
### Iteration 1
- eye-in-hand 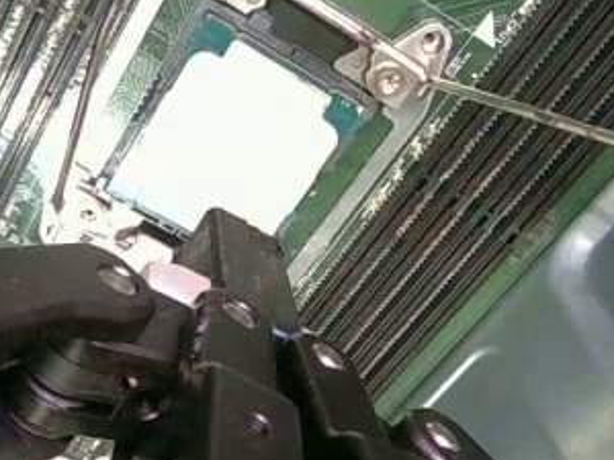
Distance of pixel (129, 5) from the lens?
Looks like 7.7 inches.

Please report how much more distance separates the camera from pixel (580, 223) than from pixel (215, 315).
About 4.5 inches.

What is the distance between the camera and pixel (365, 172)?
8.7 inches from the camera.

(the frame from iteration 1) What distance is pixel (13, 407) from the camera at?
Depth: 4.0 inches.


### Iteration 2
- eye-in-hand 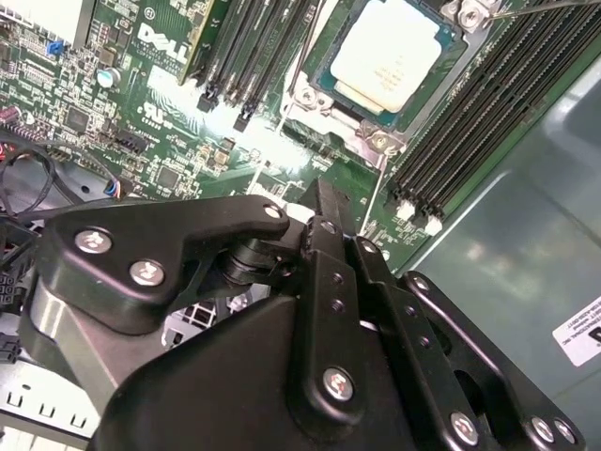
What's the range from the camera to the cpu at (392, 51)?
7.1 inches or so.

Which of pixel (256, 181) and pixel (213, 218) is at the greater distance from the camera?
Pixel (256, 181) is farther.

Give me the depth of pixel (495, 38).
7.1 inches or so.


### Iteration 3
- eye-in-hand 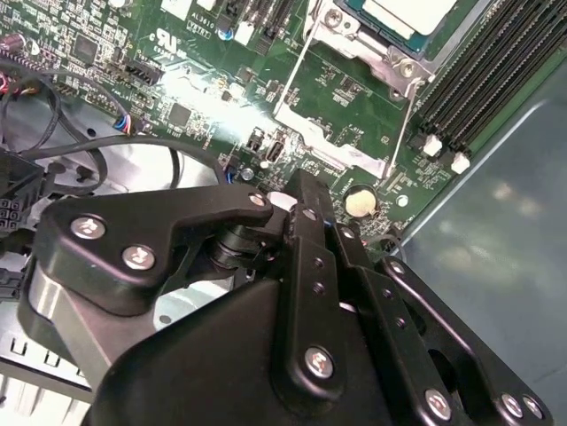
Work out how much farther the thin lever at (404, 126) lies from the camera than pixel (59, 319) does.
Roughly 5.3 inches farther from the camera.


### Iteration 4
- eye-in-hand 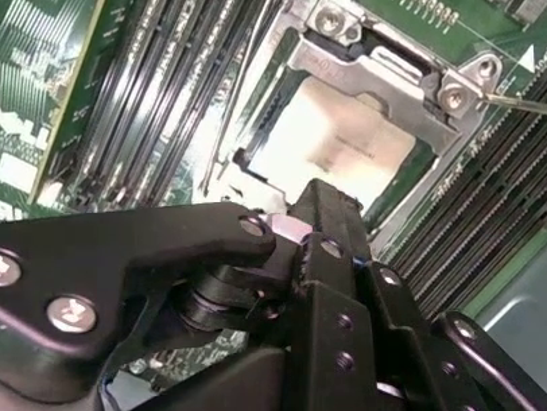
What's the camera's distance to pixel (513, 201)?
I'd estimate 7.5 inches.

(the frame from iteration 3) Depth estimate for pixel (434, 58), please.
Close to 7.2 inches.

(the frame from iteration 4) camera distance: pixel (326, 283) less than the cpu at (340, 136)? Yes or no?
yes

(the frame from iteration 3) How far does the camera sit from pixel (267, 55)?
7.4 inches from the camera.

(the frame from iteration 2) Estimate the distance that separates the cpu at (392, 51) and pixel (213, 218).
Around 5.3 inches, point to point.

